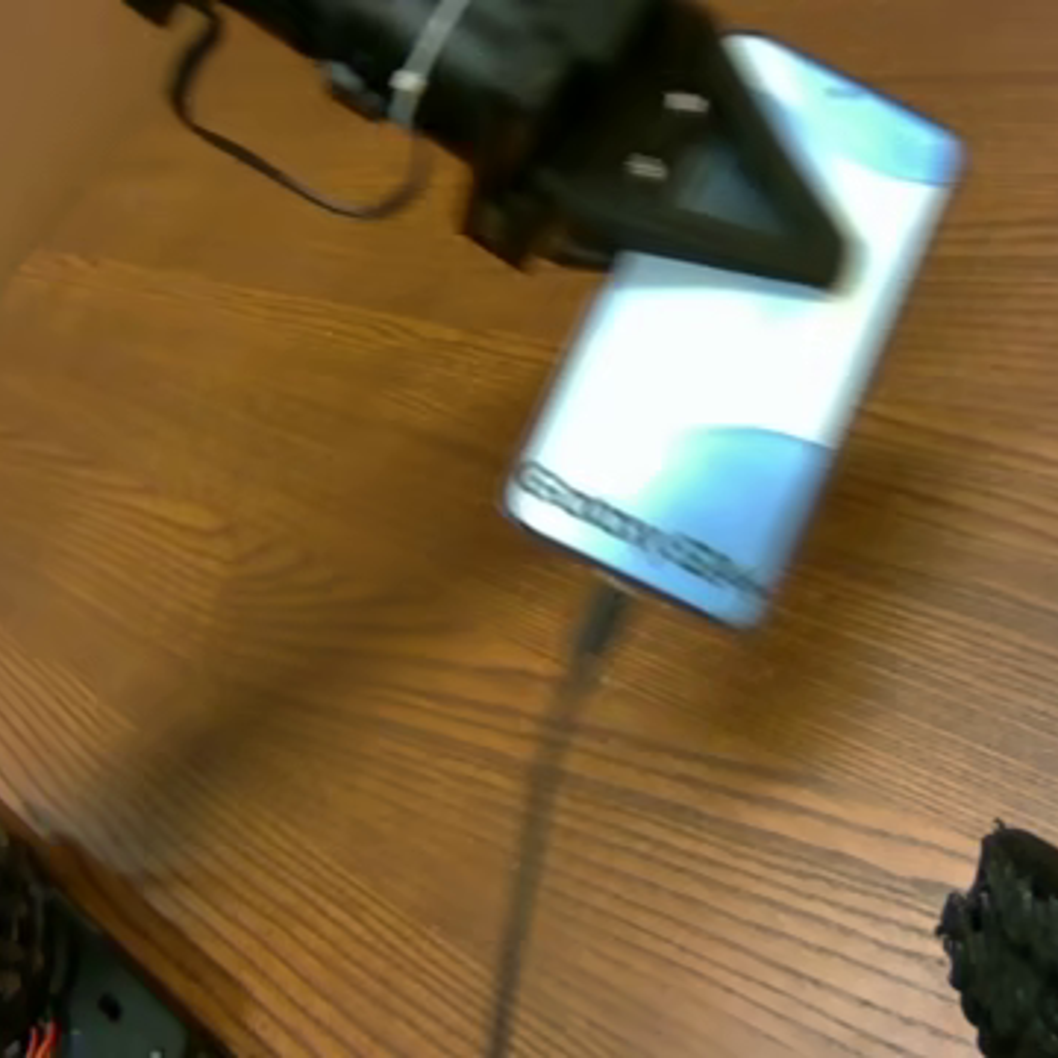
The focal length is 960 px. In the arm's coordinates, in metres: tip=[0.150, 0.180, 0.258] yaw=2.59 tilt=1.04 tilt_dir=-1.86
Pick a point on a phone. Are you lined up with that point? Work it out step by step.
Phone: pixel (712, 380)
Going straight down, the gripper lands at: (849, 1040)
Error right in the picture ≈ 0.009 m (as if seen from straight overhead; perspective puts the point's pixel left of the landing spot)
Error up in the picture ≈ 0.150 m
Picture right, in the arm's axes = (cos(yaw), sin(yaw)) = (cos(2.59), sin(2.59)) = (-0.852, 0.524)
Picture up, in the arm's axes = (-sin(yaw), cos(yaw)) = (-0.524, -0.852)
Move = error right · picture right + error up · picture up = 0.009 · (-0.852, 0.524) + 0.150 · (-0.524, -0.852) = (-0.086, -0.123) m
New position = tip + move = (0.150, 0.180) + (-0.086, -0.123) = (0.064, 0.057) m
Length of the move = √((-0.086)² + (-0.123)²) = 0.150 m
Lined up (within 0.02 m)? 0.150 ≥ 0.02, so no
